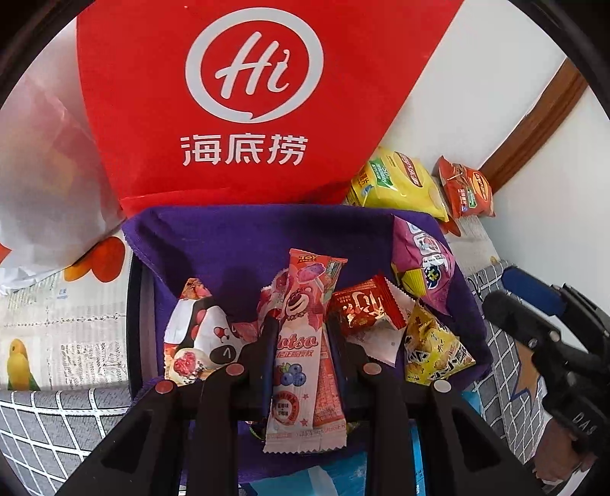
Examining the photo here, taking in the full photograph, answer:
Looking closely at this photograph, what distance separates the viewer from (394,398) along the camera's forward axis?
0.061m

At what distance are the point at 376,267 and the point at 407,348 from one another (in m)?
0.094

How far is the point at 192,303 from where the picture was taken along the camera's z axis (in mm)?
125

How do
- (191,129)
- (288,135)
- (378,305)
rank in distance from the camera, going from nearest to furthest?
(191,129), (288,135), (378,305)

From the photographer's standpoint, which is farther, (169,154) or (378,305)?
(378,305)

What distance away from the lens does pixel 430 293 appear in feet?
0.638

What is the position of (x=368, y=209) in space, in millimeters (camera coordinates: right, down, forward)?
(73, -59, 240)

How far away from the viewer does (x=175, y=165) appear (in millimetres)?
149

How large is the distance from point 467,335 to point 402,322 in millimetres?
114

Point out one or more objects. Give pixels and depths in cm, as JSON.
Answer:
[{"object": "red Haidilao paper bag", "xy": [236, 107], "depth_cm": 12.3}, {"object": "small red packet", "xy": [362, 308], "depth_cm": 18.3}, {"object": "panda packet", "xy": [201, 339], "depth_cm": 11.2}, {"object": "purple cloth-lined basket", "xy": [236, 244], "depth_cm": 20.8}, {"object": "long pink Lotso packet", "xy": [305, 343], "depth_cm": 9.7}]

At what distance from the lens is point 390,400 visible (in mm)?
61

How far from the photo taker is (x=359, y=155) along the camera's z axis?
0.602ft

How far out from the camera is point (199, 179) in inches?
6.64

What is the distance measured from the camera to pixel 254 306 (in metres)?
0.191

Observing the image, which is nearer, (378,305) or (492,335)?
(378,305)

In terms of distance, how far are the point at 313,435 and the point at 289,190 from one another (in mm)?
188

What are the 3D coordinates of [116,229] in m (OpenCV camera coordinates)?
(-0.194, -0.038, 0.189)

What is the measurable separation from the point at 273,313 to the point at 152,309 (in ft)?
0.346
